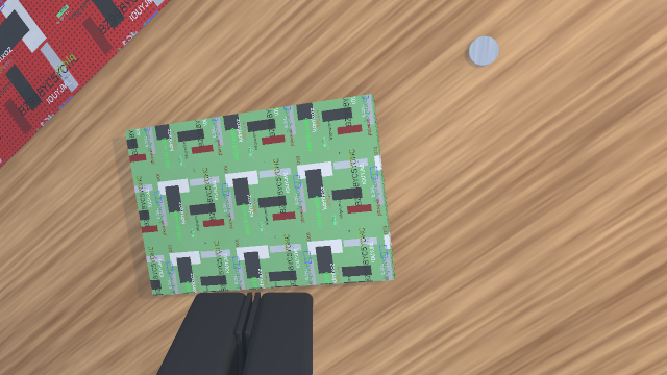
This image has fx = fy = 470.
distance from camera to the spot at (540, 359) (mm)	336
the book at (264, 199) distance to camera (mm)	353
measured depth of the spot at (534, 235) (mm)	327
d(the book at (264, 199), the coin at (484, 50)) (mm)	189
